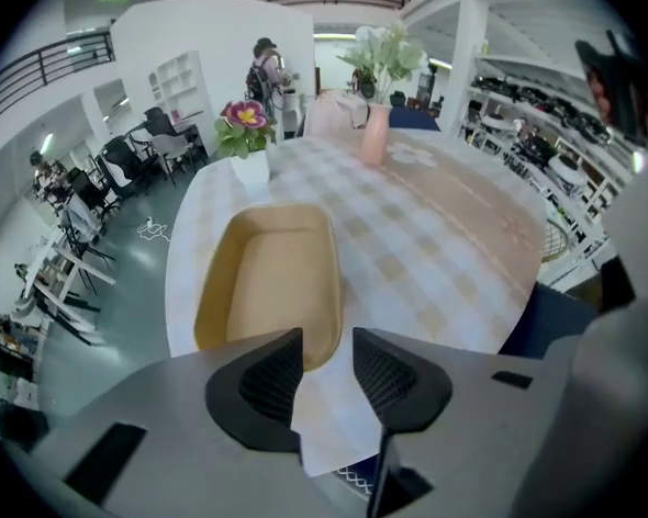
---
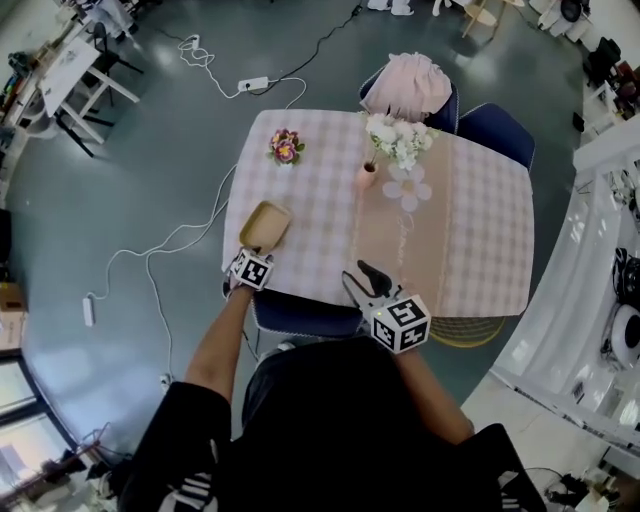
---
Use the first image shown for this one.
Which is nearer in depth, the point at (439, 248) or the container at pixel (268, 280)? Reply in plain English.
The container at pixel (268, 280) is nearer the lens.

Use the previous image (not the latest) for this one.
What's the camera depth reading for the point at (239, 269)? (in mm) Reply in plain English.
It's about 192 millimetres away.

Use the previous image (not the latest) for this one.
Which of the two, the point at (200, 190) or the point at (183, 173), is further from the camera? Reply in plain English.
Farther: the point at (183, 173)

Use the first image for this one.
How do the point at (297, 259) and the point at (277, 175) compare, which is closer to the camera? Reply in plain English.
The point at (297, 259) is the nearer one.

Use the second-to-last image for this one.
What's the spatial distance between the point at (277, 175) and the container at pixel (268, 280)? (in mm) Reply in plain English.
It's about 245 millimetres.

